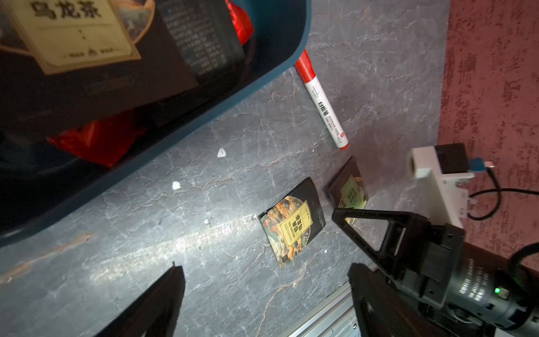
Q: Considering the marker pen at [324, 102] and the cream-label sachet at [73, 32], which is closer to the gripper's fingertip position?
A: the cream-label sachet
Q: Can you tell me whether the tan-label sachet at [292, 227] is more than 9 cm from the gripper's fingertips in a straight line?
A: yep
